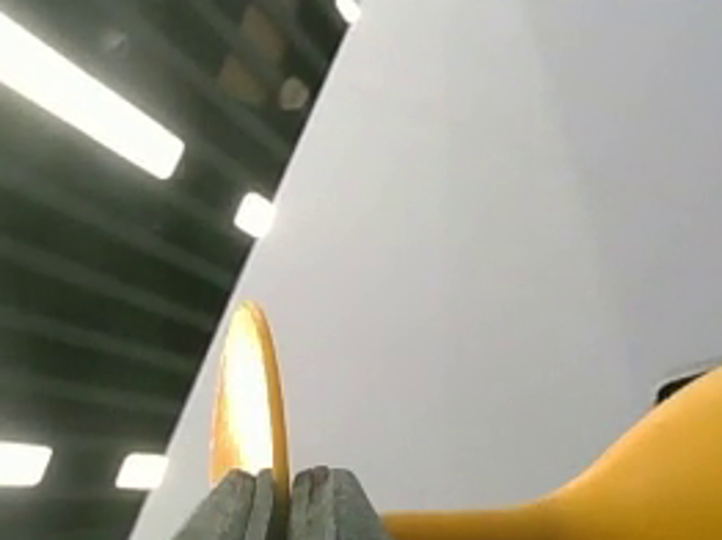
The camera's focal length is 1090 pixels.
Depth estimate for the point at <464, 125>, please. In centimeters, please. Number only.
87.9
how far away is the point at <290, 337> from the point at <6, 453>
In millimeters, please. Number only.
2065
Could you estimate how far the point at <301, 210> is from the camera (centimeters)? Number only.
91.4
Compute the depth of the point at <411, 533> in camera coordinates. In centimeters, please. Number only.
14.6
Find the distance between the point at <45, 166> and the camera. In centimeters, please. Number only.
248.5
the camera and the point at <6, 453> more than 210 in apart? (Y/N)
N.
